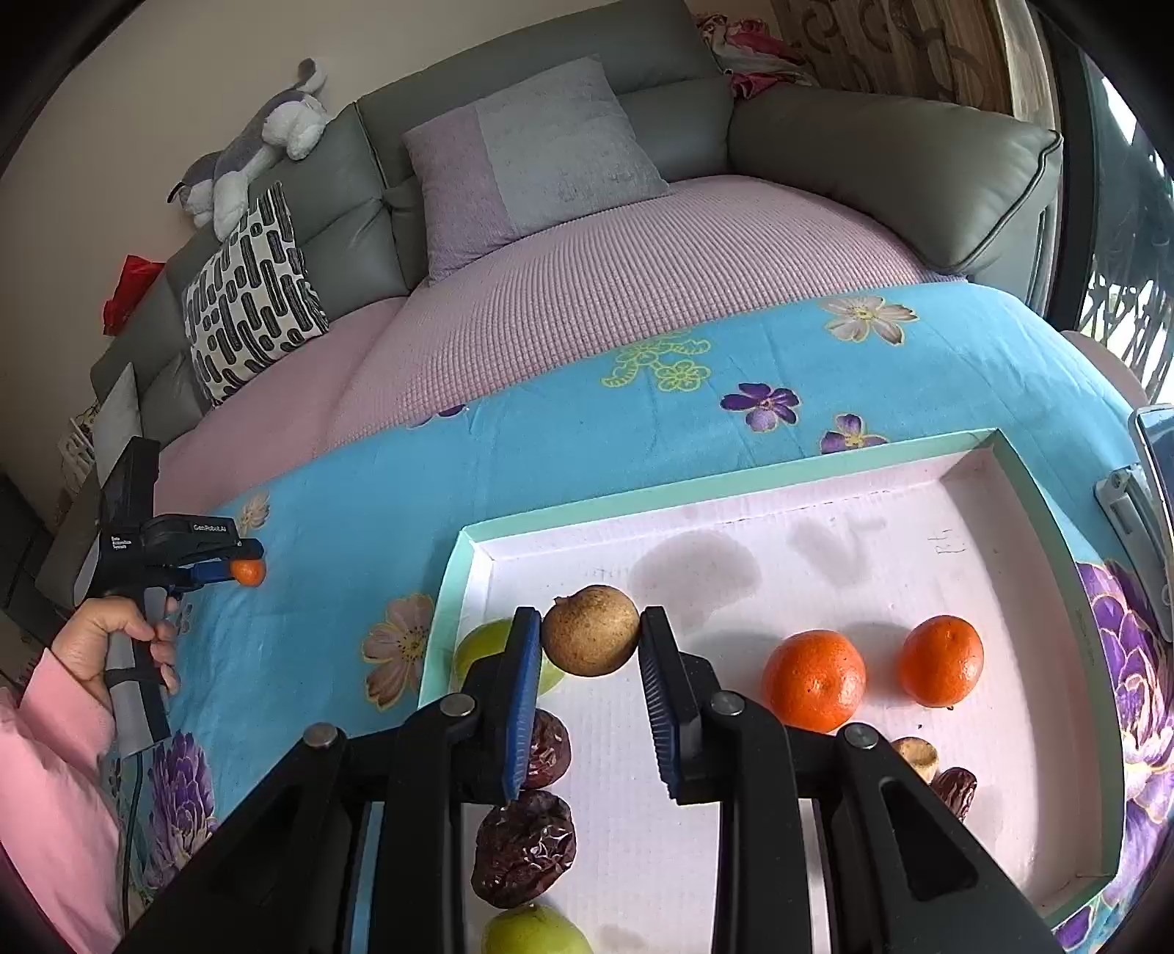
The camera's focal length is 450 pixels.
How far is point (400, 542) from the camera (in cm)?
28.7
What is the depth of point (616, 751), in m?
0.164
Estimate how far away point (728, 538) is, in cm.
20.8
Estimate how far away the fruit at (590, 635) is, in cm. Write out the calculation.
Physical span ≈ 2.4 cm
Edge pixels: (590, 585), (590, 677)
Span in the image = 677 − 585 = 92 px
Distance = focal length × physical span ÷ span in the image = 450 × 2.4 ÷ 92 = 11.7 cm
